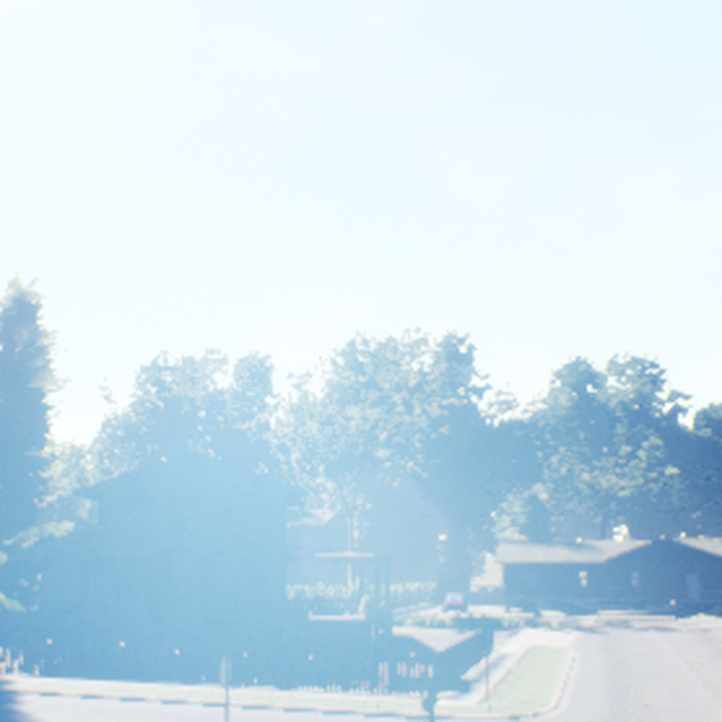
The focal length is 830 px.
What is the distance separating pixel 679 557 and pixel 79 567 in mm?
61394

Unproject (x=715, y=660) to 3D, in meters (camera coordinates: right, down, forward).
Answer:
(14.81, 12.95, 37.15)

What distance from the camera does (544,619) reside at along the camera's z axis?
6566cm

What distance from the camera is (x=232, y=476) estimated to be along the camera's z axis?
45084 millimetres

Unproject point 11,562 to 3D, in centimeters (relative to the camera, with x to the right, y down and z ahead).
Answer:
(-2511, 1450, 5631)

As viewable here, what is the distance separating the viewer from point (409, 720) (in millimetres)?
21872

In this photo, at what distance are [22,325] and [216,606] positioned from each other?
99.6ft

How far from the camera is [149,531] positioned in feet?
113

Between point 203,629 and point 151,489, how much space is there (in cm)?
1268

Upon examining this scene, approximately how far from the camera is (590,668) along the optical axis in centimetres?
3389

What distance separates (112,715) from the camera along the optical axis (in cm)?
2165

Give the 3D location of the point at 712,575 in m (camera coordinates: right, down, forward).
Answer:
(32.59, 20.61, 82.59)

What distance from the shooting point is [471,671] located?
31583mm

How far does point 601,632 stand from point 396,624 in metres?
13.1

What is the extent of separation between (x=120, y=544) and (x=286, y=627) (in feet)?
37.1

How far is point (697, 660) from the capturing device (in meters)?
37.1

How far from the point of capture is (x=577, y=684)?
29.4m
